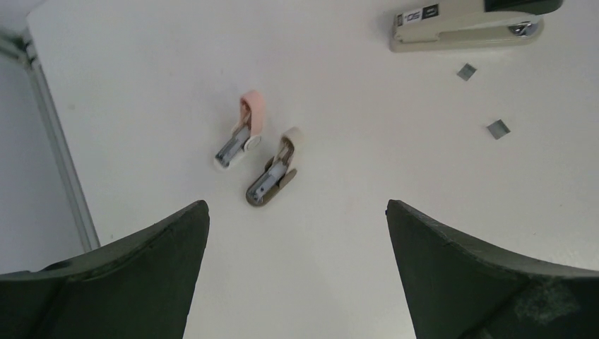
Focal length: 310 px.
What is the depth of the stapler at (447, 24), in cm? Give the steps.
Physical span ≈ 15.6 cm
Endpoints: (393, 27), (542, 19)
Span in pixels = √((542 − 393)² + (27 − 19)²) = 149 px
Distance from the camera = focal length × physical span / span in pixels = 310 × 15.6 / 149 = 32.5 cm
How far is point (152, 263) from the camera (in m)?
0.092
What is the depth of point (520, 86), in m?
0.316
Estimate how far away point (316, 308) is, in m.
0.325
